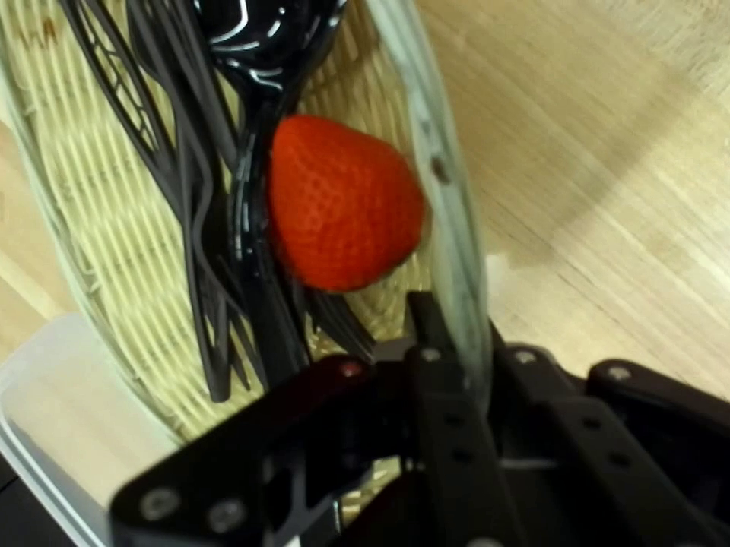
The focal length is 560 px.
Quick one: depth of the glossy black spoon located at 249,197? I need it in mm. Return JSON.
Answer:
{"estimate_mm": 168}
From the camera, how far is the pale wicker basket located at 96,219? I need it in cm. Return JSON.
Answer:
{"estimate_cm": 21.5}
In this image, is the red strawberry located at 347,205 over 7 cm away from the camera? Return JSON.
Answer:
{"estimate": true}
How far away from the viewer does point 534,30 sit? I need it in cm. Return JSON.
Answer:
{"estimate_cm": 19.3}
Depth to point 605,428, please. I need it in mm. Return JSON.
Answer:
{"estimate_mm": 96}
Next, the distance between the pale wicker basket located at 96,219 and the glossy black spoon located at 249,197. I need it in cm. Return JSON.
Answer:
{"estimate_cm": 8.4}
